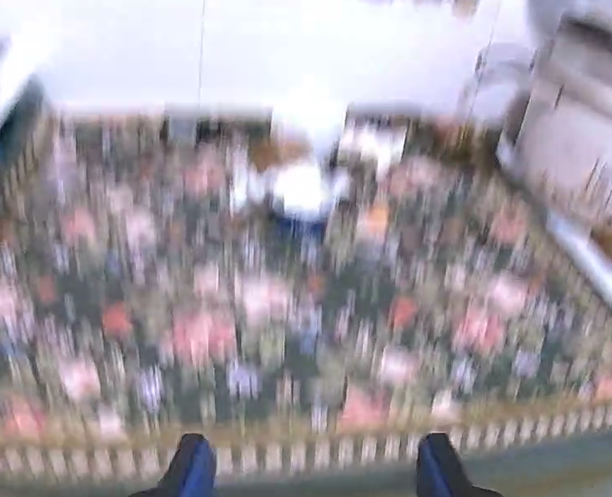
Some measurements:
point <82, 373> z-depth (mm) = 372
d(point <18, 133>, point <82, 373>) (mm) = 370
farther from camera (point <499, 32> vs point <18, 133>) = point <499, 32>
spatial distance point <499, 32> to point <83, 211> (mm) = 655
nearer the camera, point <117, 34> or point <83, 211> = point <83, 211>
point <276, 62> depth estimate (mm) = 719
